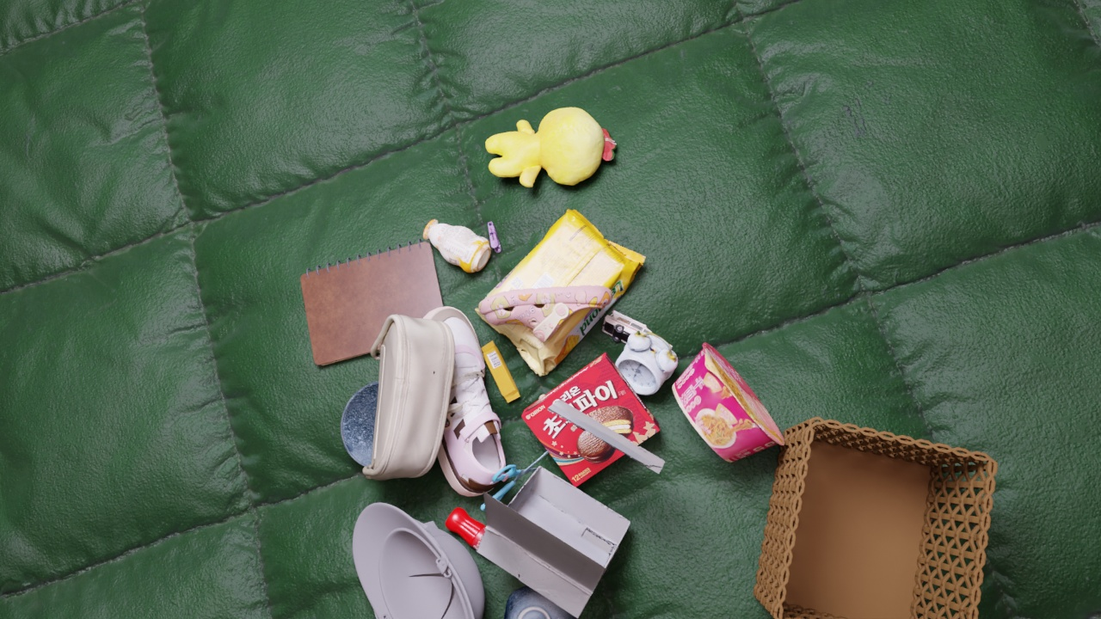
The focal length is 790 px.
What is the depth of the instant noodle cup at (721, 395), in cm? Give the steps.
Endpoints: (702, 344), (784, 443)
Real size ~ 18.3 cm
Size in the image = sqrt((784 - 702)**2 + (443 - 344)**2) = 129 px
Distance = focal length * real size / size in the image = 790 * 18.3 / 129 = 112.1 cm
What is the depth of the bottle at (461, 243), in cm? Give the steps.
Endpoints: (425, 226), (488, 261)
Real size ~ 11.6 cm
Size in the image = sqrt((488 - 425)**2 + (261 - 226)**2) = 72 px
Distance = focal length * real size / size in the image = 790 * 11.6 / 72 = 127.3 cm
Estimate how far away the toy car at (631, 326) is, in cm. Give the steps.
Endpoints: (606, 313), (660, 338)
Real size ~ 9.2 cm
Size in the image = sqrt((660 - 606)**2 + (338 - 313)**2) = 60 px
Distance = focal length * real size / size in the image = 790 * 9.2 / 60 = 121.1 cm
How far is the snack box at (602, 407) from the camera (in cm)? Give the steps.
Endpoints: (547, 450), (633, 391)
Real size ~ 15.5 cm
Size in the image = sqrt((633 - 547)**2 + (450 - 391)**2) = 104 px
Distance = focal length * real size / size in the image = 790 * 15.5 / 104 = 117.7 cm
